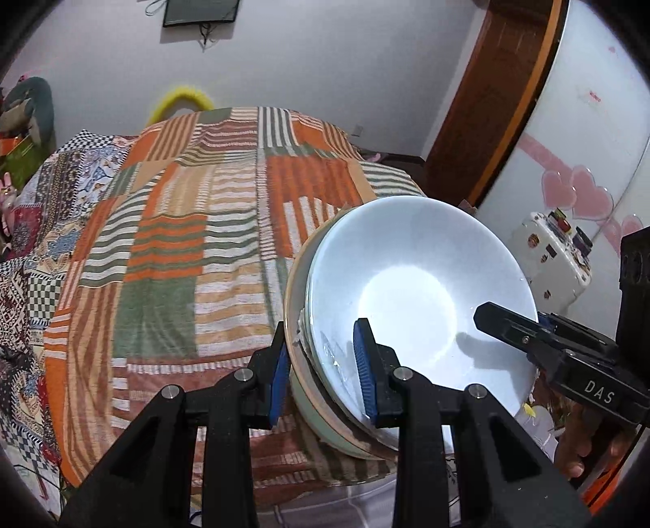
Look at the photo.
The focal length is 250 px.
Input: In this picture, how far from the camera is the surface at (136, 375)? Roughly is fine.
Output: about 18 cm
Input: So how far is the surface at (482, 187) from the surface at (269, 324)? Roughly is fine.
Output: about 139 cm
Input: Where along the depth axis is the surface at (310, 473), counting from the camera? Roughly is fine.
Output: about 17 cm
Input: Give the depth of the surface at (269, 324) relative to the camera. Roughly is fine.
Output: about 25 cm
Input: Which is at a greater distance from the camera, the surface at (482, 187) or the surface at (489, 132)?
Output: the surface at (489, 132)
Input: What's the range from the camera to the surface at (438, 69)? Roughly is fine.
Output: about 149 cm
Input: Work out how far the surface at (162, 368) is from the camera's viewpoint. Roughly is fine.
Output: about 20 cm
